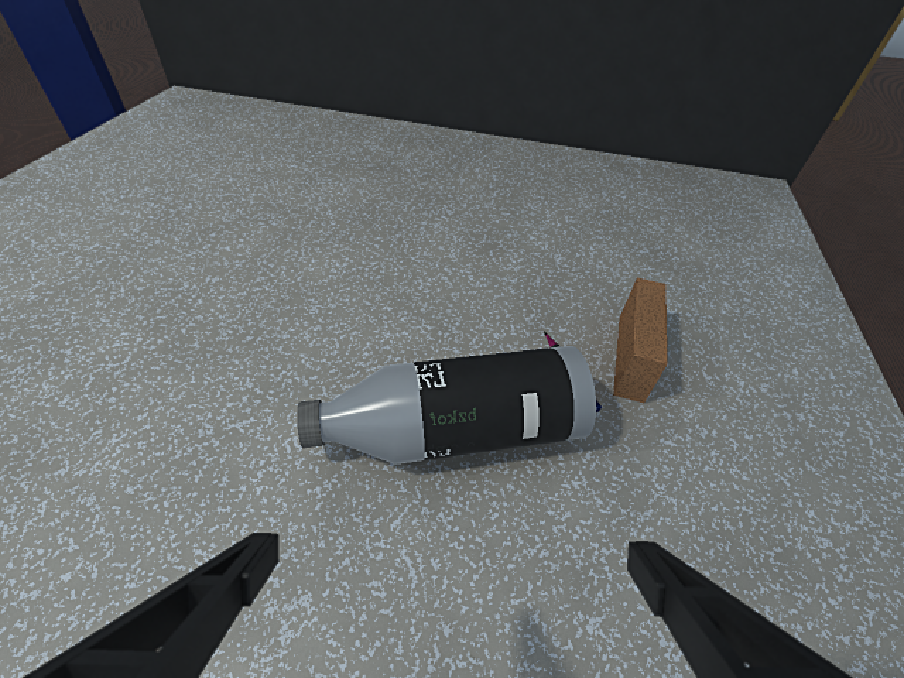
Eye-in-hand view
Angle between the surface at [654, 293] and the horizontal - 0°
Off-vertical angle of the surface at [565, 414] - 31°
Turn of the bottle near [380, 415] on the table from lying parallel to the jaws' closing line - 11°
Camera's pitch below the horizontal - 47°
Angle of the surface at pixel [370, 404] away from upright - 57°
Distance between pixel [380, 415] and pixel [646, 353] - 19.4 centimeters
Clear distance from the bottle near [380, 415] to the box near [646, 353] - 4.6 centimeters
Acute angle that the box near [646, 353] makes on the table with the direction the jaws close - 74°
